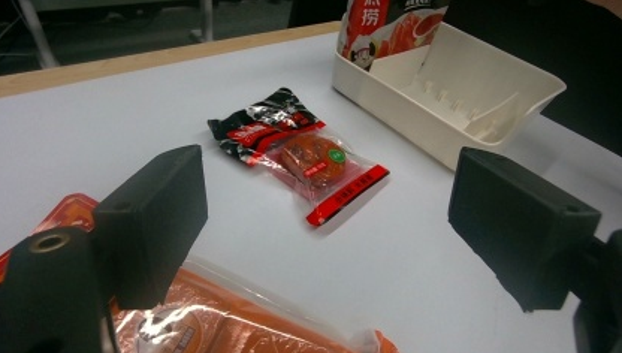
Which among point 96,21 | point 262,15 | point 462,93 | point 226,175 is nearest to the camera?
point 226,175

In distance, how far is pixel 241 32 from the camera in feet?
6.545

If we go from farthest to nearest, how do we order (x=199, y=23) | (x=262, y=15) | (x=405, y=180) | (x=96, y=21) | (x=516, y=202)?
(x=262, y=15) > (x=199, y=23) > (x=96, y=21) > (x=405, y=180) > (x=516, y=202)

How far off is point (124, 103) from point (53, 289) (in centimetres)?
33.3

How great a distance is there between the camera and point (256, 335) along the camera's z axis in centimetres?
18.6

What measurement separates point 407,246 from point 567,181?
254mm

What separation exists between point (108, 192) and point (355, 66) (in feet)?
0.930

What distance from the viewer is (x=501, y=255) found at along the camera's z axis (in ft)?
0.274

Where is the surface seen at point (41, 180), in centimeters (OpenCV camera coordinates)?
(-21.1, 0.3, 25.1)

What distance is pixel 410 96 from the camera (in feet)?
1.493

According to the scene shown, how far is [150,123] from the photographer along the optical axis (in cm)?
32.1

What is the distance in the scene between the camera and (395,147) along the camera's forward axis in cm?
36.8

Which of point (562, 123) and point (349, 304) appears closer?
point (349, 304)

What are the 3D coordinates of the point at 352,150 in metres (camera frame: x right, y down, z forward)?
(0.044, -0.028, 0.344)

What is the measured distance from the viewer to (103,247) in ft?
0.220

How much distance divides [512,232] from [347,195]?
0.677 ft

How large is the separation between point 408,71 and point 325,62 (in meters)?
0.124

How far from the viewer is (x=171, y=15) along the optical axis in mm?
1994

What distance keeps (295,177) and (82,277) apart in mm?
238

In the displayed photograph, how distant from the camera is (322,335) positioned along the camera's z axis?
207mm

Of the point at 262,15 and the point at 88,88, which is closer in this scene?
the point at 88,88

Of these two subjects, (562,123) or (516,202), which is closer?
(516,202)

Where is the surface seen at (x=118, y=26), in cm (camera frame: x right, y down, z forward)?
(-106.6, -83.5, 178.9)
